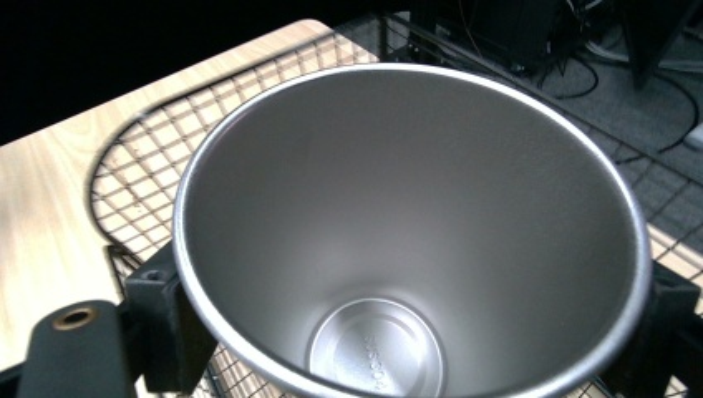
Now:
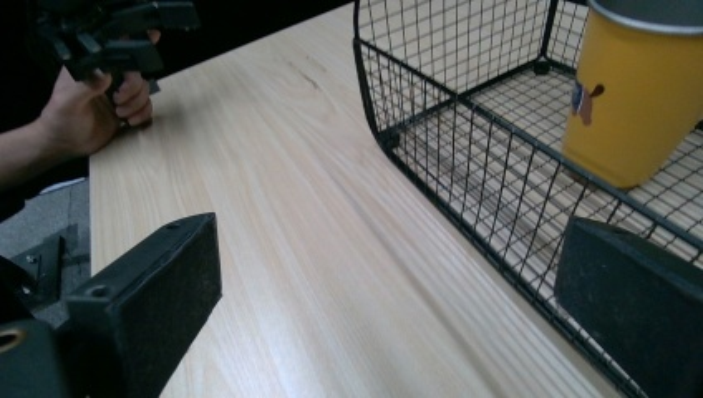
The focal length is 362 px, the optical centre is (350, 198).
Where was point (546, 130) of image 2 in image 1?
hidden
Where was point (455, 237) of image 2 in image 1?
out of view
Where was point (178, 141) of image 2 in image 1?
out of view
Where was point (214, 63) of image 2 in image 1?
[19, 149]
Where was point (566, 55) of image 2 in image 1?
hidden
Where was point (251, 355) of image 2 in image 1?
out of view
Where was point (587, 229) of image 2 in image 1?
on the gripper
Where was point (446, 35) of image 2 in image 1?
hidden
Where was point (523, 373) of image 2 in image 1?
out of view
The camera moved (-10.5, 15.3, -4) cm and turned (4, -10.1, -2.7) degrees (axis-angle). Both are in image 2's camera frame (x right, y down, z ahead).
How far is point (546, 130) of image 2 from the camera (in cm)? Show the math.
Same point in image 1: hidden, so can't triangulate
Depth by eye ~ 30.3 cm
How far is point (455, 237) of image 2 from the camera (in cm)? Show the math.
Same point in image 1: out of view, so can't triangulate
Depth by eye ~ 25.3 cm
